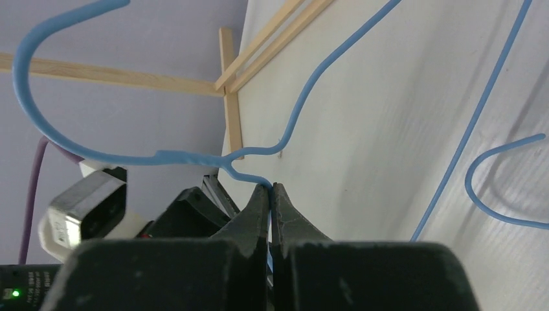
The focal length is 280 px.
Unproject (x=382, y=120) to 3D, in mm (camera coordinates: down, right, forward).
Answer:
(-35, 106, 271)

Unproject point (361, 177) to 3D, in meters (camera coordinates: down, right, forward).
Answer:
(0.022, 0.093, 0.293)

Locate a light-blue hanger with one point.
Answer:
(162, 157)

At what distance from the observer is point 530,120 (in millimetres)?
179

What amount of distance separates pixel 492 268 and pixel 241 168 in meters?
0.40

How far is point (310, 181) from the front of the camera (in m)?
0.36

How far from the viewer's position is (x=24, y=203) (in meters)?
0.54

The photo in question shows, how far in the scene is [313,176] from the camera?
1.174 feet

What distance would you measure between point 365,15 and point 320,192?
20.2 cm

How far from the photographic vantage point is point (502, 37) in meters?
0.19

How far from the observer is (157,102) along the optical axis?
579mm

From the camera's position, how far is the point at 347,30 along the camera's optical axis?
30.7 centimetres

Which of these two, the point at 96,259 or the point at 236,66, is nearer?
the point at 96,259

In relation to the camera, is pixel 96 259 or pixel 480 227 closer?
pixel 96 259

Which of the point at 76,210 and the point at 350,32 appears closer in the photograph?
the point at 76,210

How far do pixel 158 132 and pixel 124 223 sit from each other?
16.51 inches

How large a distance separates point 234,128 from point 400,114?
0.33 m

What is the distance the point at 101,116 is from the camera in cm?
53.9
